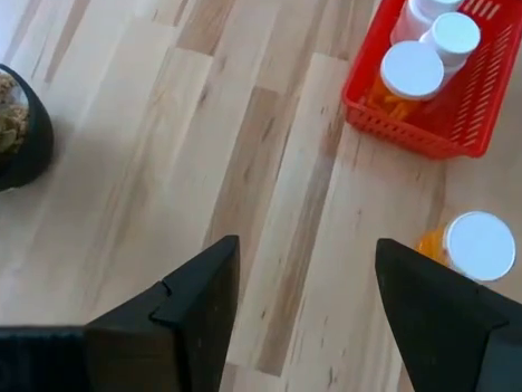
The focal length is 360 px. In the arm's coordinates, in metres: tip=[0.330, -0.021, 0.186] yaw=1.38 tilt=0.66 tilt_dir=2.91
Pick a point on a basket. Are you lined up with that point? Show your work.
Basket: pixel (436, 115)
Going straight down, the gripper lands at: (287, 290)
Offset right in the picture: about 0.136 m
Offset up in the picture: about 0.151 m
Picture right, in the arm's axes = (cos(yaw), sin(yaw)) = (cos(1.38), sin(1.38)) = (0.190, 0.982)
Picture up, in the arm's axes = (-sin(yaw), cos(yaw)) = (-0.982, 0.190)
Move = offset right * picture right + offset up * picture up = 0.136 * (0.190, 0.982) + 0.151 * (-0.982, 0.190) = (-0.122, 0.162) m
Goal = tip + move = (0.330, -0.021) + (-0.122, 0.162) = (0.208, 0.141) m
Distance to move = sqrt((-0.122)^2 + 0.162^2) = 0.203 m
Lined up (within 0.02 m)? 0.203 >= 0.02, so no
